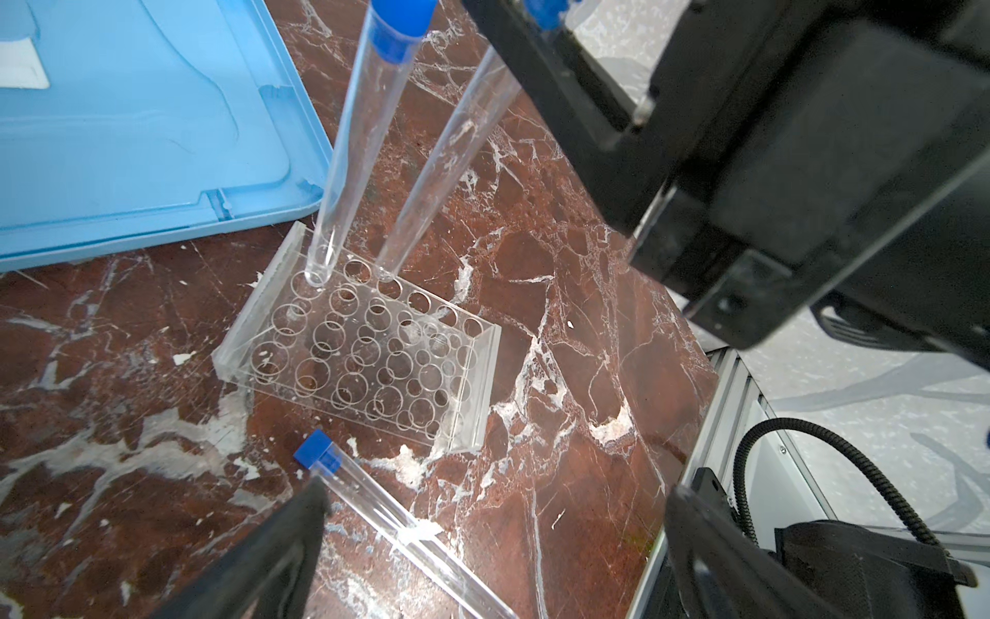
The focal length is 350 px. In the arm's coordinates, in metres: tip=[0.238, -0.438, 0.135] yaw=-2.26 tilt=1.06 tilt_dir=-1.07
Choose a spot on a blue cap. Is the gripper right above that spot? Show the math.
Blue cap: pixel (314, 448)
Going straight down, the gripper lands at: (362, 505)
Error right in the picture ≈ -0.030 m
Error up in the picture ≈ 0.024 m
Picture right, in the arm's axes = (cos(yaw), sin(yaw)) = (cos(-2.26), sin(-2.26)) = (-0.636, -0.772)
Picture up, in the arm's axes = (-sin(yaw), cos(yaw)) = (0.772, -0.636)
Move = error right × picture right + error up × picture up = -0.030 × (-0.636, -0.772) + 0.024 × (0.772, -0.636) = (0.038, 0.008) m
Target = tip + move = (0.238, -0.438) + (0.038, 0.008) = (0.276, -0.430) m
Distance to move = √(0.038² + 0.008²) = 0.039 m
Lined up (within 0.02 m)? 0.039 ≥ 0.02, so no
